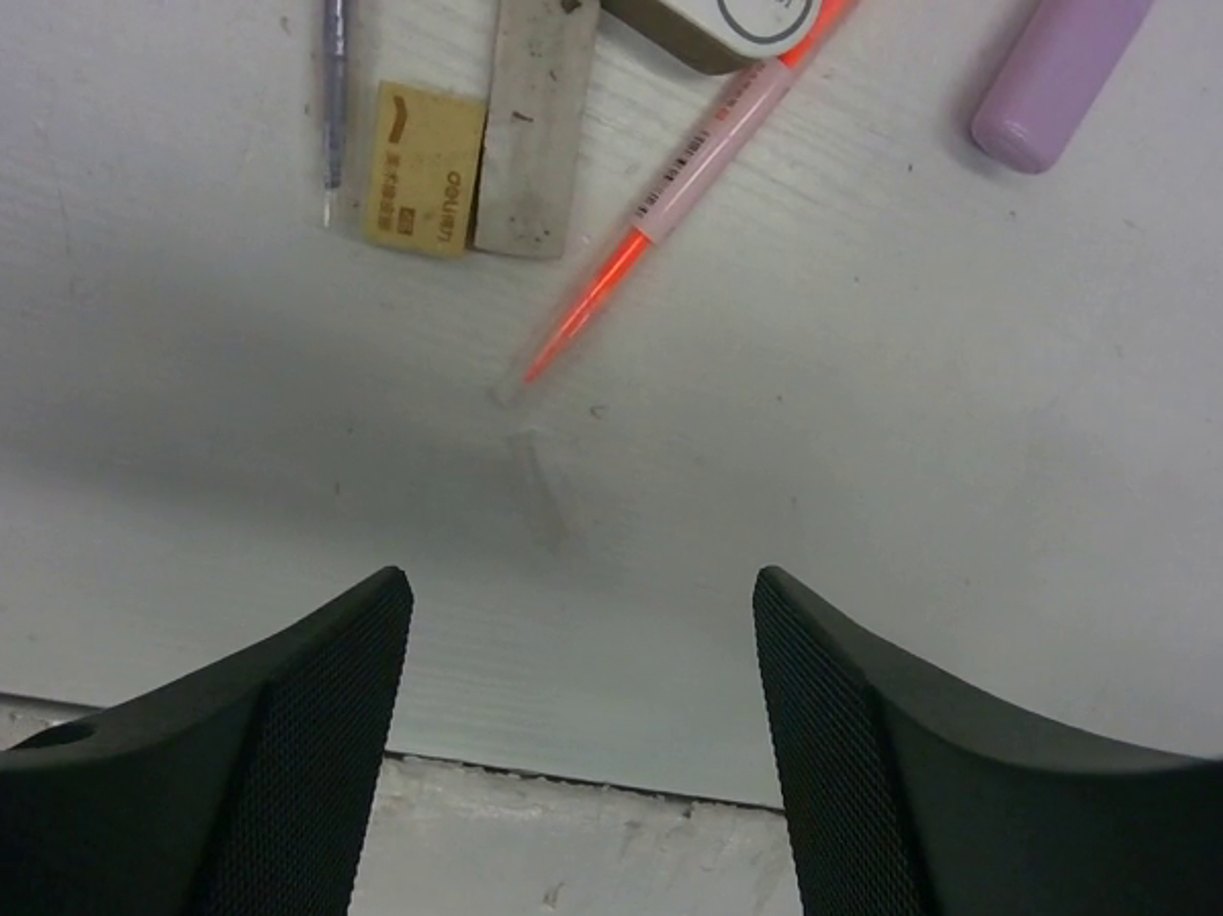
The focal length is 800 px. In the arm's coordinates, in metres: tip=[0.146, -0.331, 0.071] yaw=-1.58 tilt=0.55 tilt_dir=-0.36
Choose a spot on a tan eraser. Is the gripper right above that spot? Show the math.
Tan eraser: at (424, 166)
Spot straight below the gripper: (526, 507)
Gap right in the image ~ -0.021 m
Gap up in the image ~ 0.083 m
Image right, in the arm's axes = (cos(yaw), sin(yaw)) = (cos(-1.58), sin(-1.58)) = (-0.009, -1.000)
Image up, in the arm's axes = (-sin(yaw), cos(yaw)) = (1.000, -0.009)
Move = gap right * image right + gap up * image up = -0.021 * (-0.009, -1.000) + 0.083 * (1.000, -0.009) = (0.083, 0.020) m
Goal = tip + move = (0.146, -0.331) + (0.083, 0.020) = (0.229, -0.311) m
Length of the move = sqrt(0.083**2 + 0.020**2) = 0.085 m
Lined up (within 0.02 m)? 0.085 >= 0.02, so no
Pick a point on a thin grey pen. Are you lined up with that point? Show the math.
Thin grey pen: at (334, 84)
Spot straight below the gripper: (526, 507)
Gap right in the image ~ -0.039 m
Gap up in the image ~ 0.100 m
Image right, in the arm's axes = (cos(yaw), sin(yaw)) = (cos(-1.58), sin(-1.58)) = (-0.009, -1.000)
Image up, in the arm's axes = (-sin(yaw), cos(yaw)) = (1.000, -0.009)
Move = gap right * image right + gap up * image up = -0.039 * (-0.009, -1.000) + 0.100 * (1.000, -0.009) = (0.100, 0.038) m
Goal = tip + move = (0.146, -0.331) + (0.100, 0.038) = (0.246, -0.293) m
Length of the move = sqrt(0.100**2 + 0.038**2) = 0.107 m
Lined up (within 0.02 m)? 0.107 >= 0.02, so no
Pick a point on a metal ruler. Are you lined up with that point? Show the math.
Metal ruler: at (536, 123)
Spot straight below the gripper: (526, 507)
Gap right in the image ~ 0.003 m
Gap up in the image ~ 0.092 m
Image right, in the arm's axes = (cos(yaw), sin(yaw)) = (cos(-1.58), sin(-1.58)) = (-0.009, -1.000)
Image up, in the arm's axes = (-sin(yaw), cos(yaw)) = (1.000, -0.009)
Move = gap right * image right + gap up * image up = 0.003 * (-0.009, -1.000) + 0.092 * (1.000, -0.009) = (0.092, -0.004) m
Goal = tip + move = (0.146, -0.331) + (0.092, -0.004) = (0.238, -0.335) m
Length of the move = sqrt(0.092**2 + (-0.004)**2) = 0.092 m
Lined up (within 0.02 m)? 0.092 >= 0.02, so no
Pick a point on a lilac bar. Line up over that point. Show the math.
Lilac bar: at (1064, 80)
Spot straight below the gripper: (526, 507)
Gap right in the image ~ 0.127 m
Gap up in the image ~ 0.105 m
Image right, in the arm's axes = (cos(yaw), sin(yaw)) = (cos(-1.58), sin(-1.58)) = (-0.009, -1.000)
Image up, in the arm's axes = (-sin(yaw), cos(yaw)) = (1.000, -0.009)
Move = gap right * image right + gap up * image up = 0.127 * (-0.009, -1.000) + 0.105 * (1.000, -0.009) = (0.104, -0.128) m
Goal = tip + move = (0.146, -0.331) + (0.104, -0.128) = (0.250, -0.459) m
Length of the move = sqrt(0.104**2 + (-0.128)**2) = 0.165 m
Lined up before moving (within 0.02 m)? 0.165 >= 0.02, so no
